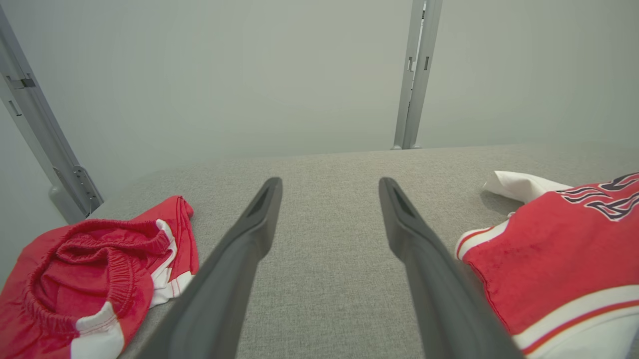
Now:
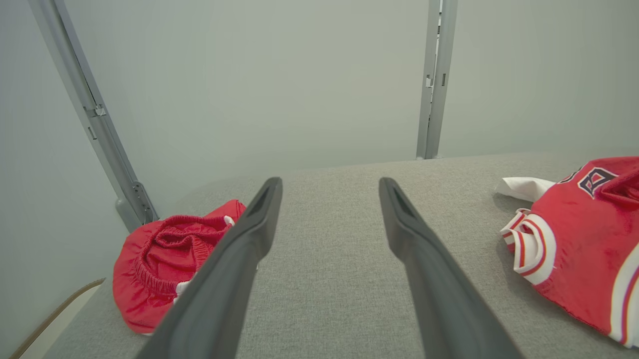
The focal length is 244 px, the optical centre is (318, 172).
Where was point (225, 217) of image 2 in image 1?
[158, 221]
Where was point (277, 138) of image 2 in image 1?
[243, 120]
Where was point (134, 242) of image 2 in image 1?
[30, 256]
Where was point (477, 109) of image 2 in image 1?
[458, 97]
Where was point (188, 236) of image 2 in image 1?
[103, 249]
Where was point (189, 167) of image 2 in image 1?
[141, 150]
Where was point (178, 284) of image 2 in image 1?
[80, 319]
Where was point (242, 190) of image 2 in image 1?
[192, 181]
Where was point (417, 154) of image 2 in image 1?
[395, 143]
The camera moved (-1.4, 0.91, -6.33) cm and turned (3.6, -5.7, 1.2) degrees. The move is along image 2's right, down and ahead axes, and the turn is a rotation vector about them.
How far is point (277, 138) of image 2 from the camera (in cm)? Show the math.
In image 1: (243, 120)
Lens distortion: small
Without the rotation = (243, 120) rotated by (-3.6, 5.7, -1.2) degrees = (269, 138)
Disparity in x = 269 - 277 = -8 px, too small to triangulate
Depth by eye: about 77.5 cm
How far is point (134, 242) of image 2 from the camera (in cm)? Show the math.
In image 1: (30, 256)
Lens distortion: too large to triangulate
Depth by eye: about 27.8 cm
